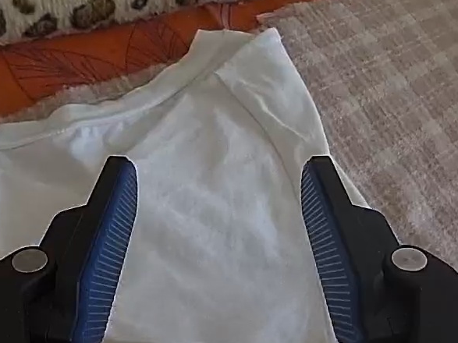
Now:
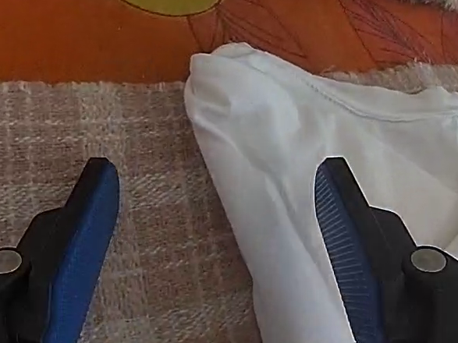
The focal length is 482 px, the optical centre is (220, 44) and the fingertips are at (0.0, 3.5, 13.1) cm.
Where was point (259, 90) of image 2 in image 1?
out of view
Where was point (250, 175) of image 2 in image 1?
out of view
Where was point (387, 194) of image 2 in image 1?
out of view
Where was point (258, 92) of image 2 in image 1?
out of view
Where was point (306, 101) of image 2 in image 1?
out of view
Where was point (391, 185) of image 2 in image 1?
[0, 202]
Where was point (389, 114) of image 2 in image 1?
[9, 143]
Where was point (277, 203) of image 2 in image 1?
out of view
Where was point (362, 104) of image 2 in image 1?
out of view
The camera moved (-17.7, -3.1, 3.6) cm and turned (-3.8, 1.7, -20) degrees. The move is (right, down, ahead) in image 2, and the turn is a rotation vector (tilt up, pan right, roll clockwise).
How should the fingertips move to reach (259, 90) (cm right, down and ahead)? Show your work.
Same point in image 1: out of view, so can't triangulate
Depth: about 13.1 cm
Right of the camera = (x - centre x) * depth / focal length = (259 - 220) * 13.1 / 482 = 1.1 cm
Down from the camera = (y - centre y) * depth / focal length = (90 - 44) * 13.1 / 482 = 1.3 cm
From the fingertips = (right, down, depth) - fingertips = (1.1, 1.3, 13.1) - (0.0, 3.5, 13.1) = (1.1, -2.2, 0.0) cm
Between the fingers? no
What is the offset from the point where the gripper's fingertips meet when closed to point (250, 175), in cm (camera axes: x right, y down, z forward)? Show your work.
Same point in image 1: out of view, so can't triangulate
Depth: about 12.3 cm
Right of the camera = (x - centre x) * depth / focal length = (250 - 220) * 12.3 / 482 = 0.8 cm
Down from the camera = (y - centre y) * depth / focal length = (175 - 44) * 12.3 / 482 = 3.3 cm
From the fingertips = (right, down, depth) - fingertips = (0.8, 3.3, 12.3) - (0.0, 3.5, 13.1) = (0.8, -0.2, -0.8) cm
Between the fingers? yes
